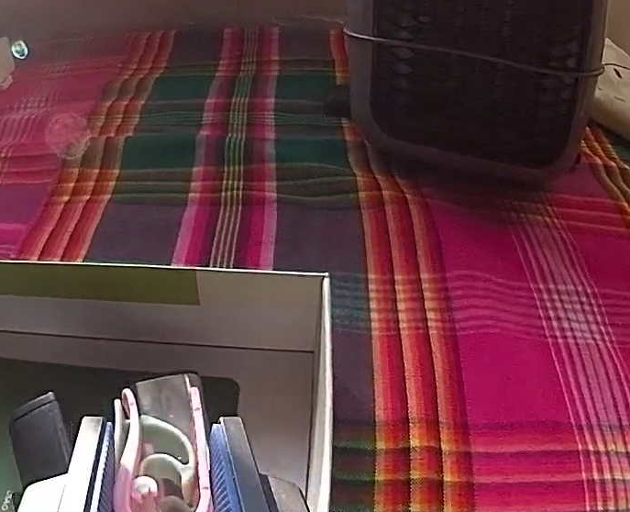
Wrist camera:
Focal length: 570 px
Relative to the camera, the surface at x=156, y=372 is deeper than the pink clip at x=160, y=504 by 0.055 m.
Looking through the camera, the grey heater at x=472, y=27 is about 0.216 m away.
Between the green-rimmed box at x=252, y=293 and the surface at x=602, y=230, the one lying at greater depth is the surface at x=602, y=230.
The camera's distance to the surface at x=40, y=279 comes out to 0.158 m.
